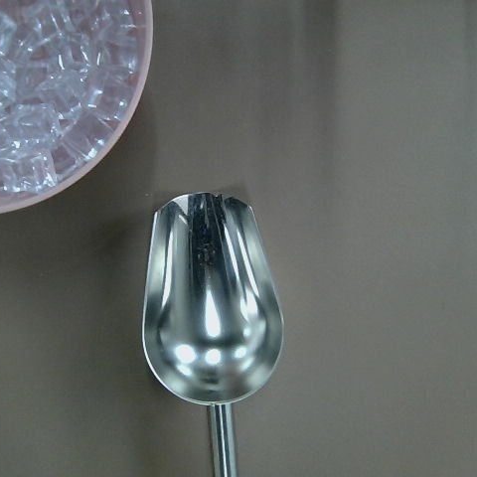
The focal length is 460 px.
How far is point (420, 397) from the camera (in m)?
0.369
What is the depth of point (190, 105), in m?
0.339
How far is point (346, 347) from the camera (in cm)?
36.2
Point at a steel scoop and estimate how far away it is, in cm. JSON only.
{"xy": [213, 318], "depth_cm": 32.4}
